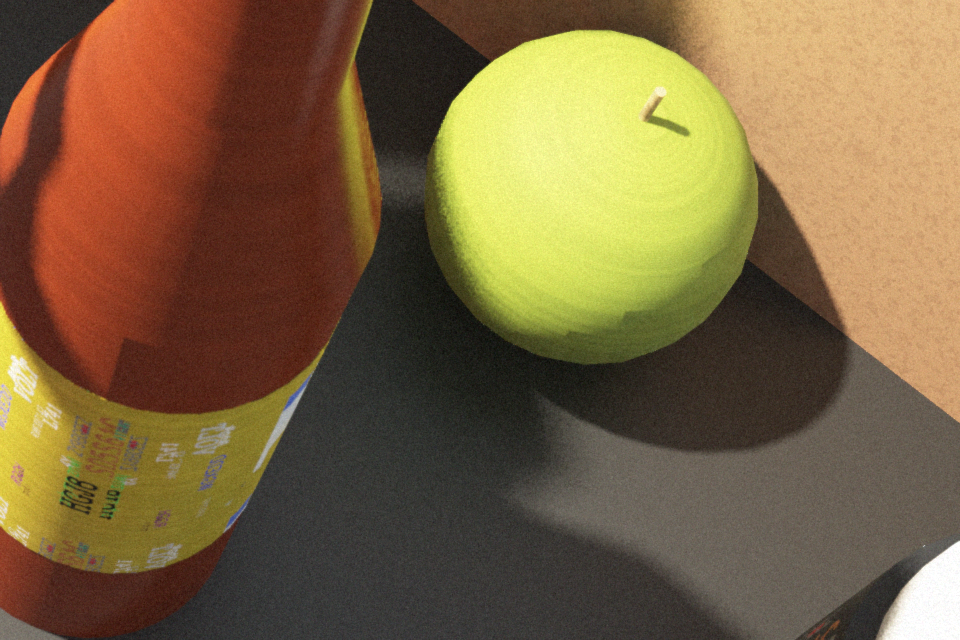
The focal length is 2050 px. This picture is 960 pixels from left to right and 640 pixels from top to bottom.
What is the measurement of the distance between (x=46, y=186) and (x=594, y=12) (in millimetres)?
214

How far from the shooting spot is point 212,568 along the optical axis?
43.0 cm

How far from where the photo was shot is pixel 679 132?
43.8cm

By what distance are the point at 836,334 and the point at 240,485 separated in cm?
19.4

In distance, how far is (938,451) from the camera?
1.657 ft

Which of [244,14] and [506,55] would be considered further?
[506,55]

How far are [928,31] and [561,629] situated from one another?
5.98 inches

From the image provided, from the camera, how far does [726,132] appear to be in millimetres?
448

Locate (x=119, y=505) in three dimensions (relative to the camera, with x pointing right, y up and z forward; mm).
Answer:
(-63, -33, 360)

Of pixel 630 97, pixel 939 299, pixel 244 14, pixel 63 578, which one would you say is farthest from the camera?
pixel 939 299

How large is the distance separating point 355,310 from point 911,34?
140 mm

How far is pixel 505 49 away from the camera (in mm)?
513

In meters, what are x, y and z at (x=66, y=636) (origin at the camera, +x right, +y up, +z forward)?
(-0.085, -0.065, 0.423)

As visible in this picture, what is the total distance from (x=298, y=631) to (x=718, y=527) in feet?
0.341

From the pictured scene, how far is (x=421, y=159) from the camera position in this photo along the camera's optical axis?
0.500m

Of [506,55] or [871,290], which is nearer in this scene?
[506,55]

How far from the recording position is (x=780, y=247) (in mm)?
504

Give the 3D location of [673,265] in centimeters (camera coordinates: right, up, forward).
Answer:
(4.1, 1.2, 43.7)

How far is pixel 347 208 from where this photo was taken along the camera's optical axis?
30.5 cm

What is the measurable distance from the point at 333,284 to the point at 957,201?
0.196 metres

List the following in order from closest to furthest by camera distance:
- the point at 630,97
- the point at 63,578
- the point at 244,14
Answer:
the point at 244,14
the point at 63,578
the point at 630,97

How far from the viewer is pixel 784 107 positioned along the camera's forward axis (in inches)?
18.49

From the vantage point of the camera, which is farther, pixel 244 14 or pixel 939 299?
pixel 939 299
